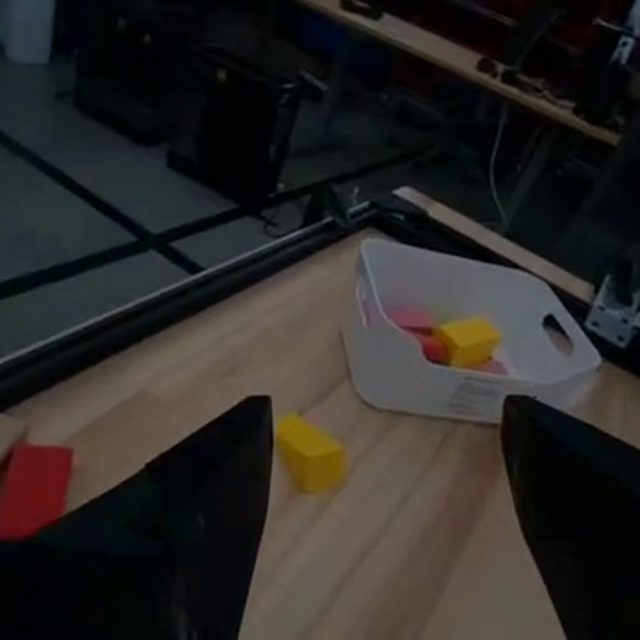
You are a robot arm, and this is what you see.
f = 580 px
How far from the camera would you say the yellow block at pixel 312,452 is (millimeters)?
Approx. 376 mm.
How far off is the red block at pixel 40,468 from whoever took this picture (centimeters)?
Approx. 31.4 cm.
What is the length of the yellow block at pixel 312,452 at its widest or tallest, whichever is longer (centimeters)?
Approx. 5.8 cm.
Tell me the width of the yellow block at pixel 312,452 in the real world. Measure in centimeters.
Approx. 3.4 cm.
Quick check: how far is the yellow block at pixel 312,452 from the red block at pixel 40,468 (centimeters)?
Approx. 15.9 cm.
